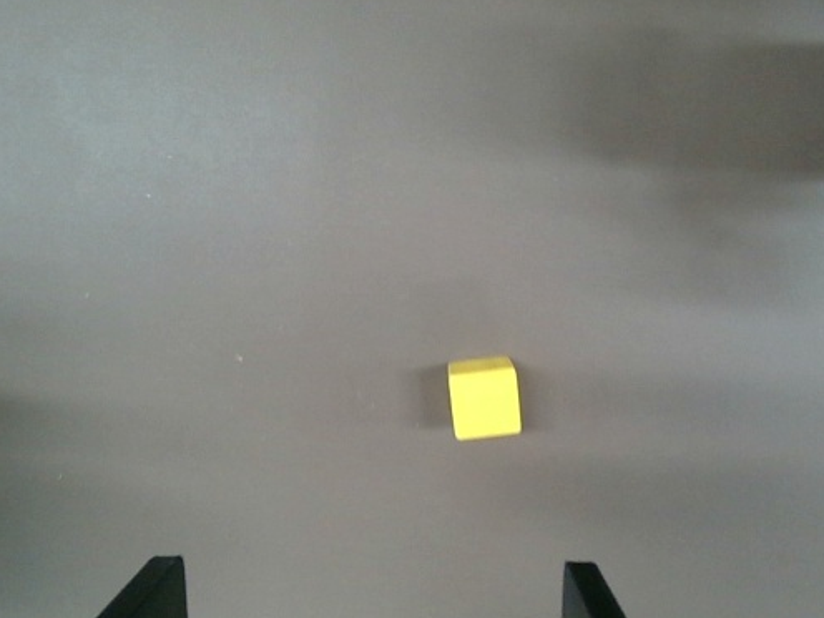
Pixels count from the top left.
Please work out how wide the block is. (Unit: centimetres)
5.0cm.

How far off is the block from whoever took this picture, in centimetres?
47.2cm.

